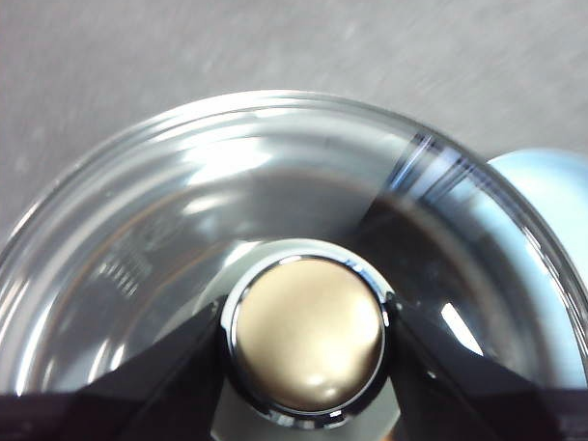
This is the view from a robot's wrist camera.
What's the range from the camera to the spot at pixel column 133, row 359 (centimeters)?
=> 9.2 cm
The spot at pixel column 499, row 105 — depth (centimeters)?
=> 43.0 cm
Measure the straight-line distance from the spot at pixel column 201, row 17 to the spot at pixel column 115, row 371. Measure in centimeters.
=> 45.2 cm
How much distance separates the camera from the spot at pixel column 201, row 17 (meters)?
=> 0.465 m
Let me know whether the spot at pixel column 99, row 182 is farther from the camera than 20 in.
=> no
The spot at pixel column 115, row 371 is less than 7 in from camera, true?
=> yes
